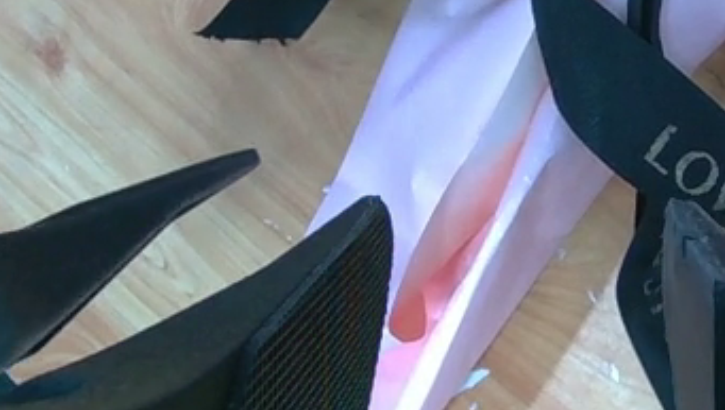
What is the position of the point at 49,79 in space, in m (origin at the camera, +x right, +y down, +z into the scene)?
(-0.116, -0.049, 0.380)

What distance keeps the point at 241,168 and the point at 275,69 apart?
0.206 ft

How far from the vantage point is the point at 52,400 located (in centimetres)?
7.7

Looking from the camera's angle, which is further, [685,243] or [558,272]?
[558,272]

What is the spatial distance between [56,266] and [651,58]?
12.3 centimetres

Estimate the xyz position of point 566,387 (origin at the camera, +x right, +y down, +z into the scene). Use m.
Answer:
(0.056, 0.050, 0.251)

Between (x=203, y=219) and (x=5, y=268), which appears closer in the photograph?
(x=5, y=268)

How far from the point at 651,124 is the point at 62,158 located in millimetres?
260

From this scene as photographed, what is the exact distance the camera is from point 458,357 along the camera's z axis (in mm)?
235

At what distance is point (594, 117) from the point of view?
0.591 feet

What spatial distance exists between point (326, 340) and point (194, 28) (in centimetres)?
24.4

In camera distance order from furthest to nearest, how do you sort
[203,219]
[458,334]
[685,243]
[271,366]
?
1. [203,219]
2. [458,334]
3. [685,243]
4. [271,366]

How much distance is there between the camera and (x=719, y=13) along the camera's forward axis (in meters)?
0.185

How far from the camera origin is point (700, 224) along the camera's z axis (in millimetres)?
123

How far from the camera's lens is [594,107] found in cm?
17.9

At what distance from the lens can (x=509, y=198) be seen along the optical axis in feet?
0.725

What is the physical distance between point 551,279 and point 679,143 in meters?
0.082

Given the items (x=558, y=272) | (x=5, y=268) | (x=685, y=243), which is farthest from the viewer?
(x=558, y=272)

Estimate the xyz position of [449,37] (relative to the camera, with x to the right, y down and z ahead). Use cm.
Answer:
(2.4, -4.5, 24.3)

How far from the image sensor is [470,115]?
0.721ft

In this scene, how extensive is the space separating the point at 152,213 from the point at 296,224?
8.8 cm

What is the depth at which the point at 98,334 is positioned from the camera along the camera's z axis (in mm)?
364

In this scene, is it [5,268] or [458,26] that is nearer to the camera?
[5,268]
